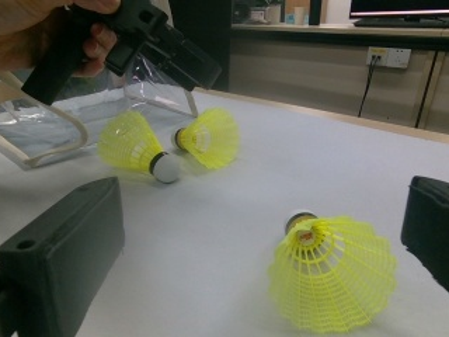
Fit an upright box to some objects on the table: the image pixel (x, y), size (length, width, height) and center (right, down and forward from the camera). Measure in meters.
1. yellow shuttlecock: [334, 274], [0.062, 0.061, 0.046], [0.063, 0.053, 0.172] m

